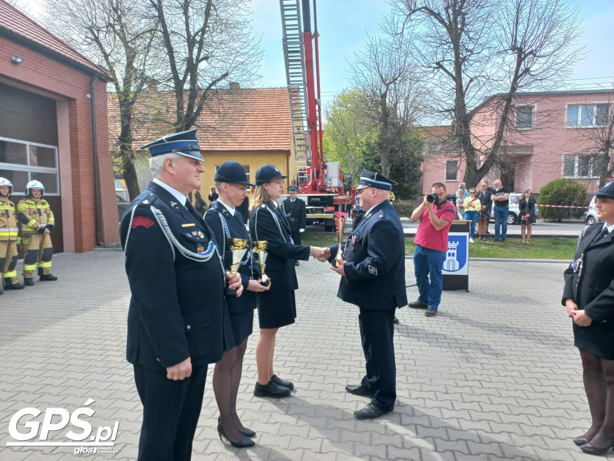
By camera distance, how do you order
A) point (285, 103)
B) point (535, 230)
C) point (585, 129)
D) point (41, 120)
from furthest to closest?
point (285, 103) → point (585, 129) → point (535, 230) → point (41, 120)

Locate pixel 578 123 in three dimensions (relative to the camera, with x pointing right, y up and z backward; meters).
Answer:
(18.01, 7.10, -27.89)

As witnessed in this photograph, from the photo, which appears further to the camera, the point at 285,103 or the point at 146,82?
the point at 285,103

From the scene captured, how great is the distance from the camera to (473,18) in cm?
1546

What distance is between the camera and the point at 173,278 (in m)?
2.04

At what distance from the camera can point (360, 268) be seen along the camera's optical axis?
3.52 m

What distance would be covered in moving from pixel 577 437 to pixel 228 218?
3166 millimetres

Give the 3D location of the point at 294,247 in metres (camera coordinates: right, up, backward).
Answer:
(-0.11, -0.15, -3.70)

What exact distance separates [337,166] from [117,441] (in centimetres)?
1666

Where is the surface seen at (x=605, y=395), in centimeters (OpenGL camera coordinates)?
(222, -123, -313)

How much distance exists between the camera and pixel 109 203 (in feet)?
43.4

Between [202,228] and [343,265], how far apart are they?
159 cm

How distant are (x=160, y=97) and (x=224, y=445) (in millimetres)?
16976

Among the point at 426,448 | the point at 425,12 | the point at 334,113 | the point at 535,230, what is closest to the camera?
the point at 426,448

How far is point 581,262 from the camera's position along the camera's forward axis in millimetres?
3156

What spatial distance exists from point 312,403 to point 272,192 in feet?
6.34

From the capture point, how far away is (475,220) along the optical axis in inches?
560

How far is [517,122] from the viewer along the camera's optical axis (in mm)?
16547

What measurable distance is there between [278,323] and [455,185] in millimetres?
35638

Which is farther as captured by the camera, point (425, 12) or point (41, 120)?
point (425, 12)

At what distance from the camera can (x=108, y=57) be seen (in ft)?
56.5

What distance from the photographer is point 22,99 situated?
11086 mm
